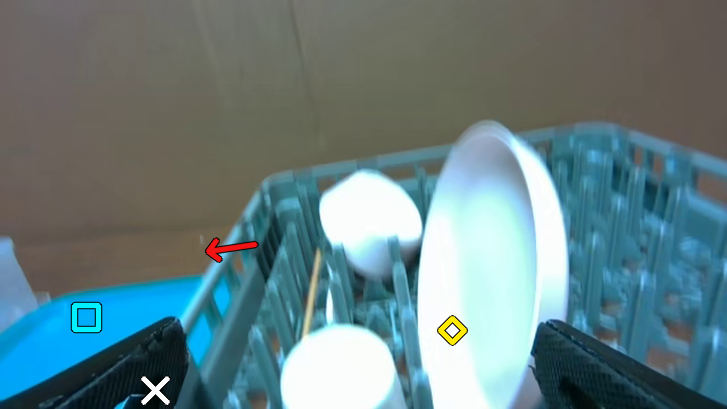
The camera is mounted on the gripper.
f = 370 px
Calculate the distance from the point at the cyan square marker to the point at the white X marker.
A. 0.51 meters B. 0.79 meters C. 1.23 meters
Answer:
A.
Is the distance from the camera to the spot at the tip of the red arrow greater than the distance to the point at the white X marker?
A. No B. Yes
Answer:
B.
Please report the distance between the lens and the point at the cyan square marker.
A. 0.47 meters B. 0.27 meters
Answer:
A.
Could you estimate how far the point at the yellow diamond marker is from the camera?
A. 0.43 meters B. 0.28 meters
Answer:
B.
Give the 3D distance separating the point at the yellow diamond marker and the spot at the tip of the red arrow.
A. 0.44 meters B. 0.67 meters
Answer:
A.
